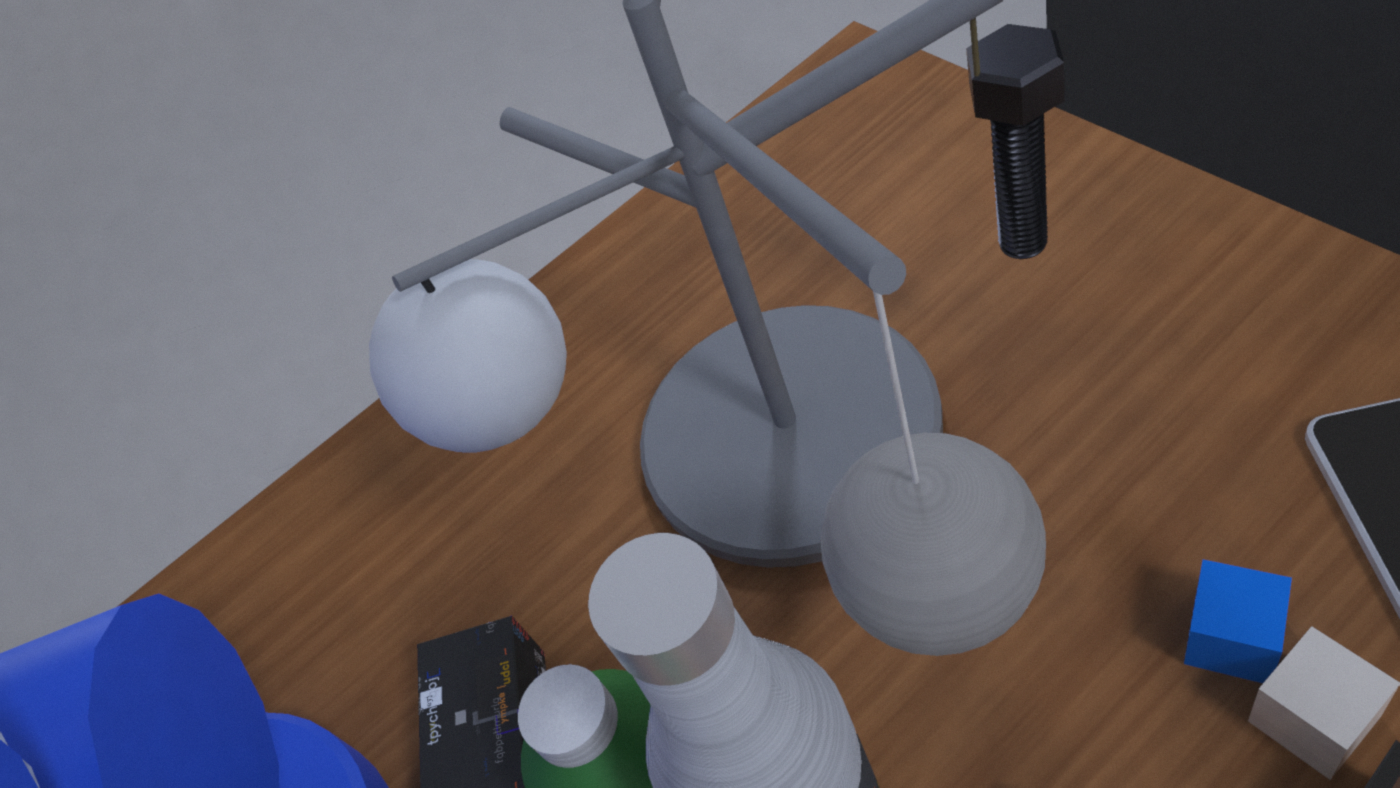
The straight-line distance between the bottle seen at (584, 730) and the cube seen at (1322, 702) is 254 mm.
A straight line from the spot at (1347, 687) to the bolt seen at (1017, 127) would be 227 mm long.
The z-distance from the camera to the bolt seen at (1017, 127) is 409 mm.
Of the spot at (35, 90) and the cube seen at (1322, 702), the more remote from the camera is the spot at (35, 90).
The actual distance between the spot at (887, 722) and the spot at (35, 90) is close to 2481 mm.
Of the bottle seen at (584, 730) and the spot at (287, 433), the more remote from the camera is the spot at (287, 433).
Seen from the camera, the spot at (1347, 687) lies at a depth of 388 mm.
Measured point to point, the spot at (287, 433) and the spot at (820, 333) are 1152 mm apart.
